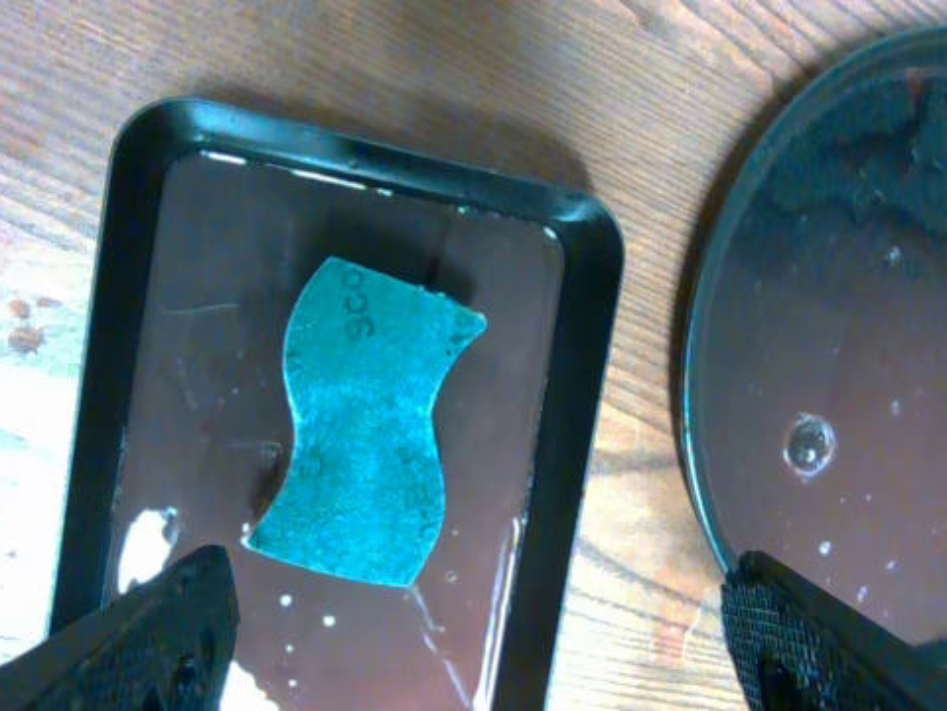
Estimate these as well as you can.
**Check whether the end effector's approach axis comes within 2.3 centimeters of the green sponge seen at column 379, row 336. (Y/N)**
N

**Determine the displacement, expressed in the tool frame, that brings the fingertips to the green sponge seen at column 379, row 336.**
3.8 centimeters to the left, 2.8 centimeters down, 15.2 centimeters forward

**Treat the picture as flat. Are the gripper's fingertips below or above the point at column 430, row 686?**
above

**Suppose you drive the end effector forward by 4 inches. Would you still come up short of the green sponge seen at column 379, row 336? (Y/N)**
Y

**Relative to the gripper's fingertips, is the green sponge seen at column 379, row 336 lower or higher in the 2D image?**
higher

